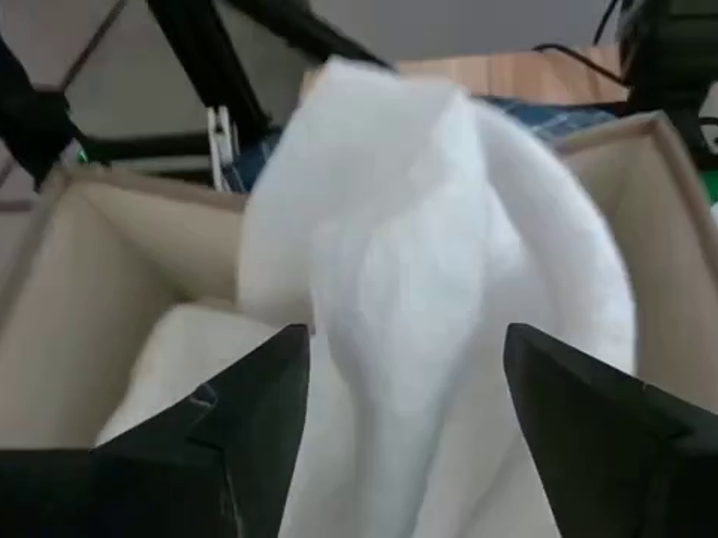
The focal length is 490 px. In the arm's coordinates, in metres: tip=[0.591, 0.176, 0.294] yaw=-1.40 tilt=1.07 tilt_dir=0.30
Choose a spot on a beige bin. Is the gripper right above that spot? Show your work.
Beige bin: pixel (675, 256)
Spot straight below the gripper: below the image
Offset right in the image ≈ 0.095 m
Offset up in the image ≈ 0.071 m
Image right, in the arm's axes = (cos(yaw), sin(yaw)) = (cos(-1.40), sin(-1.40)) = (0.170, -0.985)
Image up, in the arm's axes = (-sin(yaw), cos(yaw)) = (0.985, 0.170)
Move = offset right × image right + offset up × image up = 0.095 × (0.170, -0.985) + 0.071 × (0.985, 0.170) = (0.086, -0.082) m
Goal = tip + move = (0.591, 0.176) + (0.086, -0.082) = (0.677, 0.094) m
Distance to move = √(0.086² + (-0.082)²) = 0.119 m
Lined up (within 0.02 m)? 0.119 ≥ 0.02, so no
